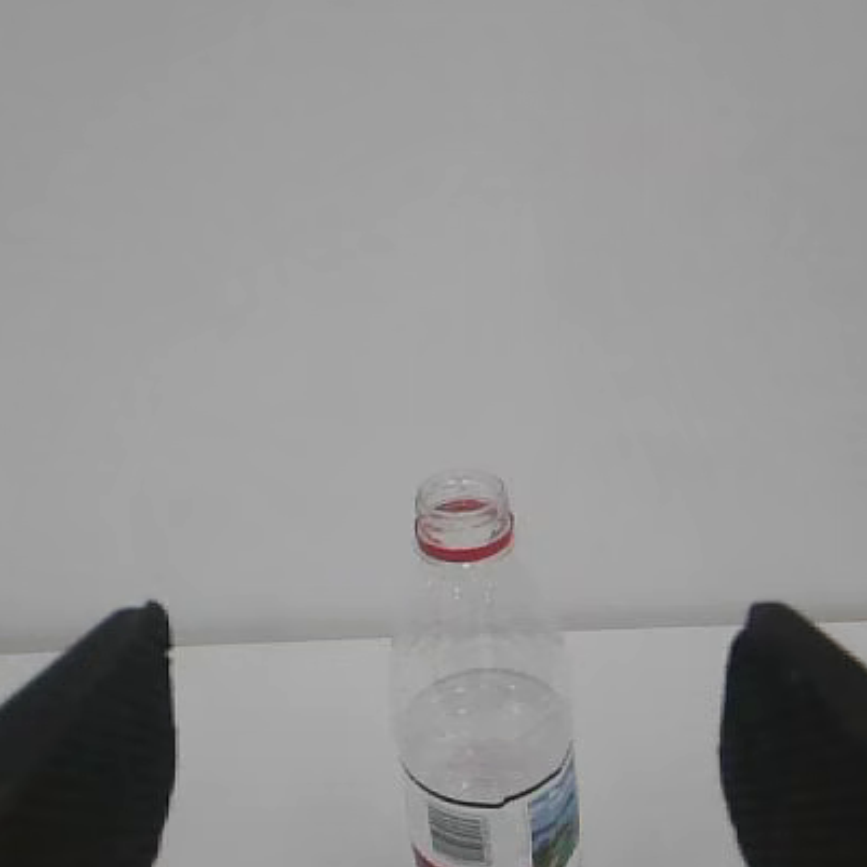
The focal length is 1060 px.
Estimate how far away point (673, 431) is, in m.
0.562
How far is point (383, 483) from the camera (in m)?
0.588
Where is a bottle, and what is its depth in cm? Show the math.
Location: (481, 710)
Opposite edges: (393, 733), (572, 720)
Size in the image = √((572 − 393)² + (733 − 720)²) = 179 px
Physical size ≈ 6.1 cm
Distance from the camera = focal length × physical size / size in the image = 1060 × 6.1 / 179 = 36.1 cm
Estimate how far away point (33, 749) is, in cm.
8.5
